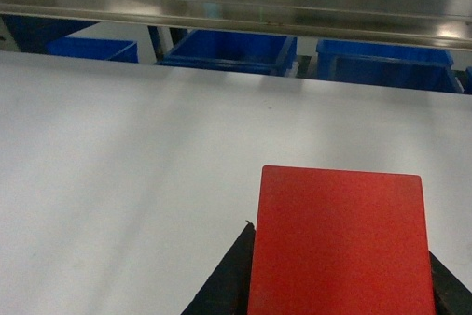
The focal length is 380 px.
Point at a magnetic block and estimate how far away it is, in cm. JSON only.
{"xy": [339, 258], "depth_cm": 7.4}
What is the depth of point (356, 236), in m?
0.076
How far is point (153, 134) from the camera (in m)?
0.425
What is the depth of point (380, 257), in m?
0.074
